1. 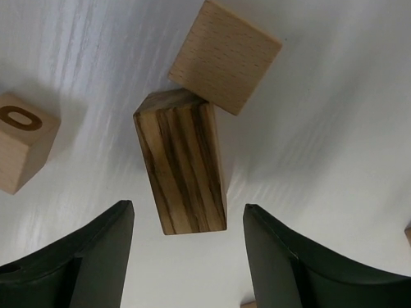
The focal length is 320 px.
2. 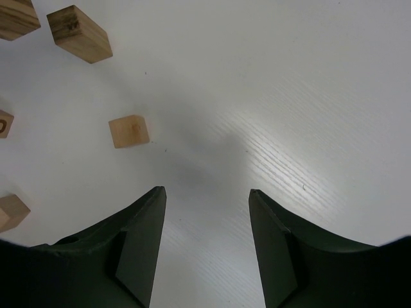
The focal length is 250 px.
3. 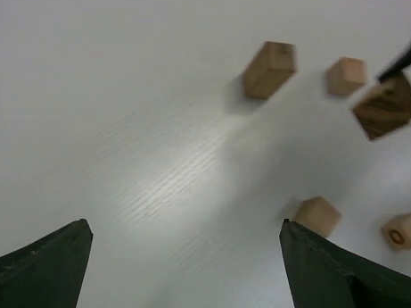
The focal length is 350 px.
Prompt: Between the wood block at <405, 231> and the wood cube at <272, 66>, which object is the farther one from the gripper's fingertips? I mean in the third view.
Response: wood block

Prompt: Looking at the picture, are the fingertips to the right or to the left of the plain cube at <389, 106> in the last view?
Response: left

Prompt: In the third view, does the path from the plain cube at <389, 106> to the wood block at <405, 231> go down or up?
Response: down

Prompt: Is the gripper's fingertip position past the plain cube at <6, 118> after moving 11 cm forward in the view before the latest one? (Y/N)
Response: N

